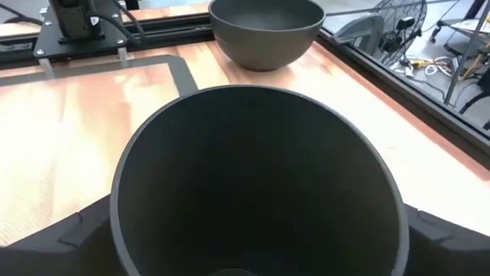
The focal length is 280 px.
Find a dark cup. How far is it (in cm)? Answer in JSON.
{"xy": [258, 190], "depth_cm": 13.0}
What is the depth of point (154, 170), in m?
0.10
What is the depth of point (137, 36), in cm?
42.7
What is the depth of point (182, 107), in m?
0.10
